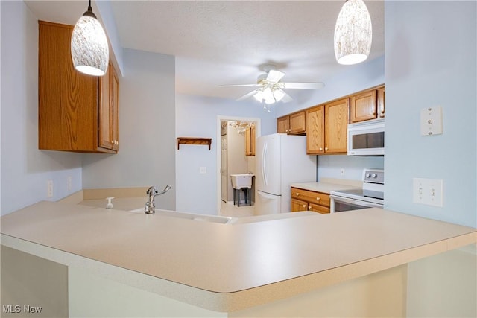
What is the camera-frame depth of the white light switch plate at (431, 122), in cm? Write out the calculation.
Edges: (431, 107), (431, 135)
True span parallel to the image plane ≈ 11.4 cm
Span in the image = 135 - 107 = 28 px
Focal length ≈ 220 px
Distance from the camera = focal length × true span / span in the image = 220 × 11.4 / 28 = 89.6 cm
